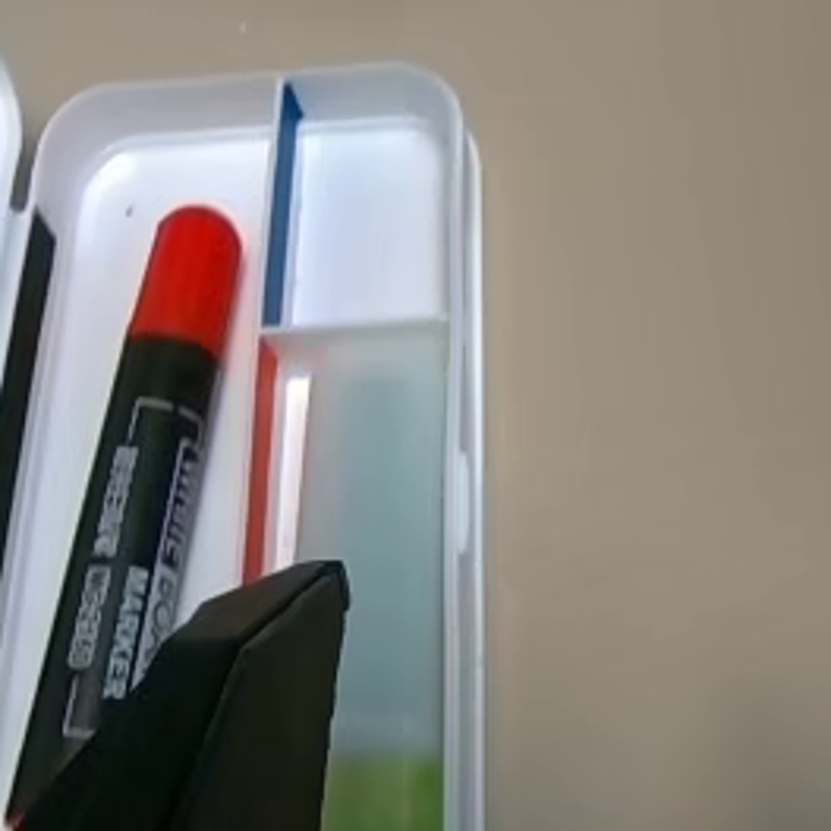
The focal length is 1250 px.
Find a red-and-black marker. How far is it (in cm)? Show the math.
Location: (124, 577)
Edge pixels: (82, 509), (185, 535)
Size in the image = √((185 − 82)² + (535 − 509)²) = 106 px
True size ≈ 1.8 cm
Distance from the camera = focal length × true size / size in the image = 1250 × 1.8 / 106 = 21.2 cm
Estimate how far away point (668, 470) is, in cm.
23.0
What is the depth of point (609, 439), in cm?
23.3
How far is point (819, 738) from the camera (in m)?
0.209
